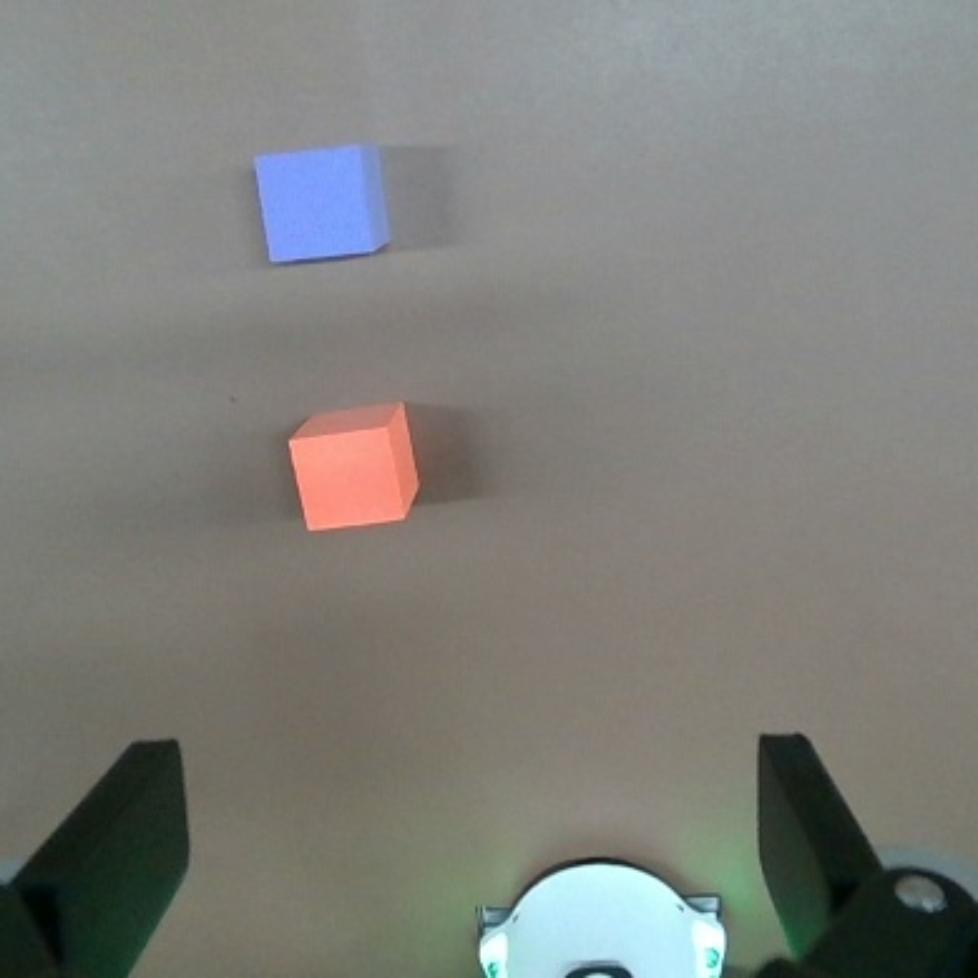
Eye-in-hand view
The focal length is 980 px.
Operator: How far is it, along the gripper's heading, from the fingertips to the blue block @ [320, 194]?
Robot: 40.5 centimetres.
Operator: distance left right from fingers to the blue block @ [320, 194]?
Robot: Left by 10.8 centimetres.
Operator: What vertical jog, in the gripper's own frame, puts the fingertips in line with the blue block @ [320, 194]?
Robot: Up by 12.9 centimetres.
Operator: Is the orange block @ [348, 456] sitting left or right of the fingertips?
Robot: Left.
